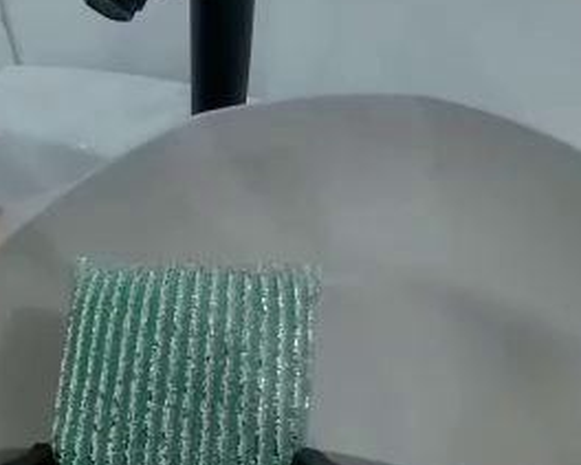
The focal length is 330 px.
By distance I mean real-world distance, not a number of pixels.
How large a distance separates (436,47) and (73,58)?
354 millimetres

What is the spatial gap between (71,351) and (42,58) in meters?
0.415

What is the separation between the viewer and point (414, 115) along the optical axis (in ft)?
0.544

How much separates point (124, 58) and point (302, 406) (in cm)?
35.7

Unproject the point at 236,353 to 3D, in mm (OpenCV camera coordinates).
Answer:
(-14, 34, 89)

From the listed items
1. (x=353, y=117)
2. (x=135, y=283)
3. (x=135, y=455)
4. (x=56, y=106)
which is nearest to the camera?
(x=135, y=455)

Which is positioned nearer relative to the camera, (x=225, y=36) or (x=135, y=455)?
(x=135, y=455)

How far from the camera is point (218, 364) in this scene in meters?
0.086

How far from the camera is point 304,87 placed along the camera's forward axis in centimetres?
28.3

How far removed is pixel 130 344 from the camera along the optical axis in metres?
0.081

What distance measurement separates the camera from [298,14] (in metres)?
0.254

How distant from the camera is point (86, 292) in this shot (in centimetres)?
8.1

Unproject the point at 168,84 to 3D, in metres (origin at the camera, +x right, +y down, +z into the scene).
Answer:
(-0.109, -0.147, 0.300)

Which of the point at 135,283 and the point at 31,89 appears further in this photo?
the point at 31,89

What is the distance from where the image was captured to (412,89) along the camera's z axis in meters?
0.265

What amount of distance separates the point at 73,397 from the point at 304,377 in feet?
0.218

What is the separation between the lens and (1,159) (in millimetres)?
227

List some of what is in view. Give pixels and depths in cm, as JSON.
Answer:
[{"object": "green scrubber", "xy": [181, 439], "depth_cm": 7.3}]
